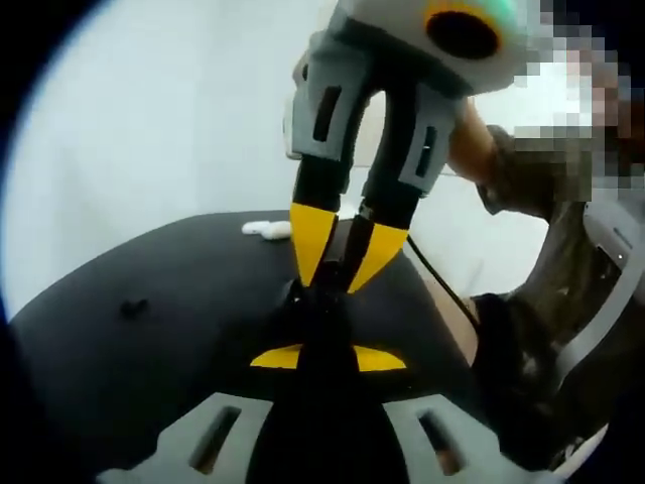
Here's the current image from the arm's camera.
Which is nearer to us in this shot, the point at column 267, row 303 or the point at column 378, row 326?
point at column 378, row 326
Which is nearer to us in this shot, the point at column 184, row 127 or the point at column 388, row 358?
point at column 388, row 358
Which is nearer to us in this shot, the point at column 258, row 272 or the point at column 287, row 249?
point at column 258, row 272
